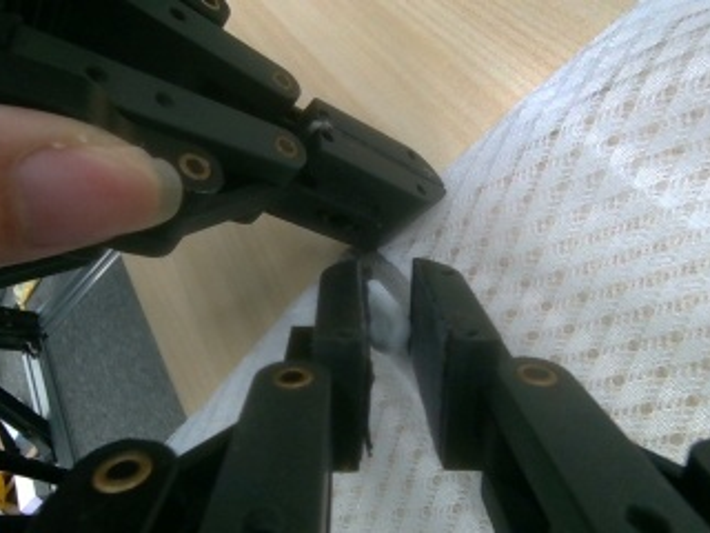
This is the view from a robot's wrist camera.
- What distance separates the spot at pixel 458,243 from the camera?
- 12.6 centimetres
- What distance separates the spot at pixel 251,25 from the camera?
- 19.4 centimetres
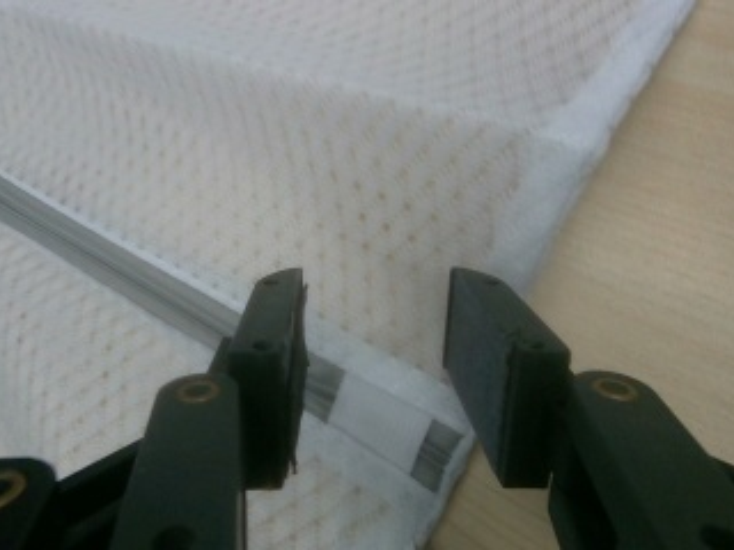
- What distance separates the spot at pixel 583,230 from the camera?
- 12.6 centimetres
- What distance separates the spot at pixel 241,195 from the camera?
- 16.2 centimetres
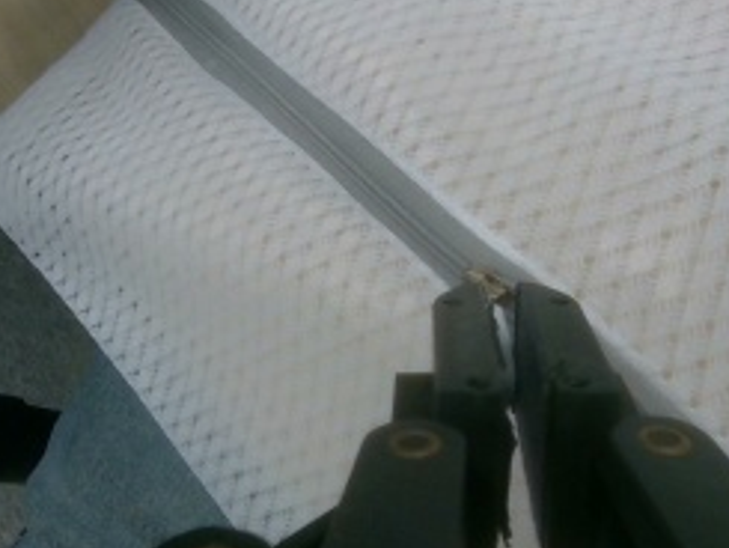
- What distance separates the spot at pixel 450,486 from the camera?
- 6.2 centimetres
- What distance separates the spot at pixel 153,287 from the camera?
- 20.0 centimetres
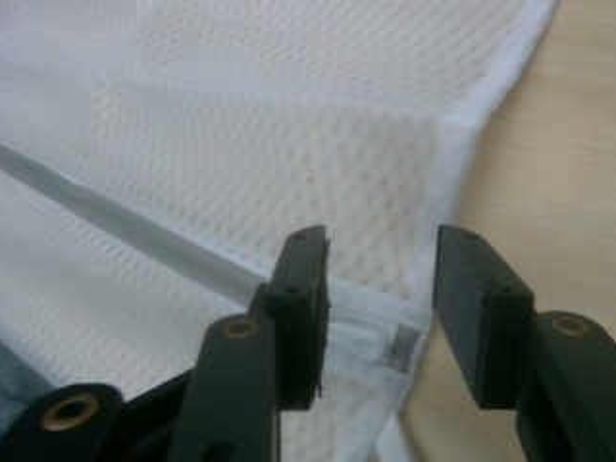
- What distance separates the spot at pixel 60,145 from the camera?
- 26.1 centimetres
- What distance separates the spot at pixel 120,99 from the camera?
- 24.0 centimetres
